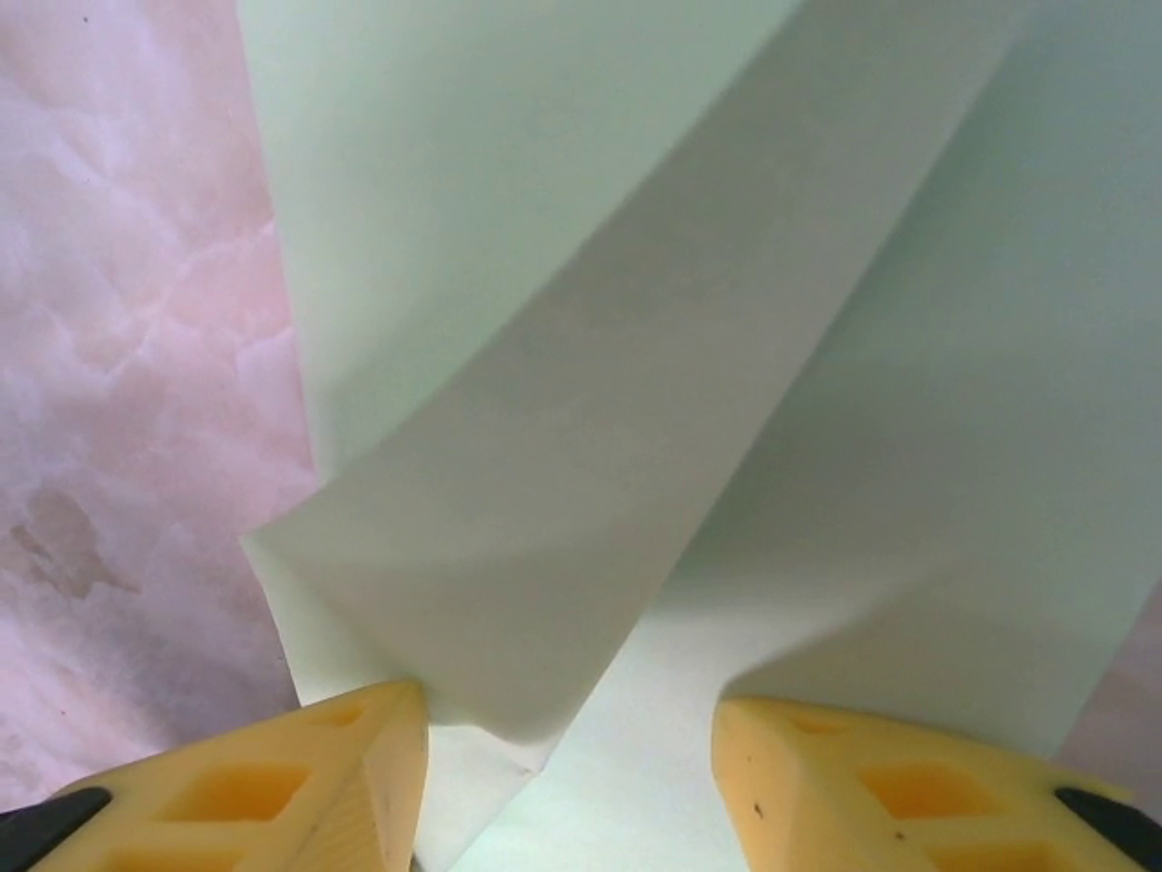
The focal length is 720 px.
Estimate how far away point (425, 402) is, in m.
0.09
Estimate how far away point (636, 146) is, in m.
0.06
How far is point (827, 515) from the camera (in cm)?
7.1
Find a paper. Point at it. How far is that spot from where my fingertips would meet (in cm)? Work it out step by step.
Where the fingertips would meet: pixel (586, 713), depth ≈ 9.3 cm
Paper: pixel (930, 545), depth ≈ 6.7 cm
Forward = object depth − fingertip depth = 6.7 − 9.3 = -2.6 cm
Right of the fingertips ≈ 3.2 cm
Down from the fingertips ≈ -2.6 cm
Straight-line distance = √(forward² + right² + down²) = √((-2.6)² + 3.2² + (-2.6)²) = 4.9 cm
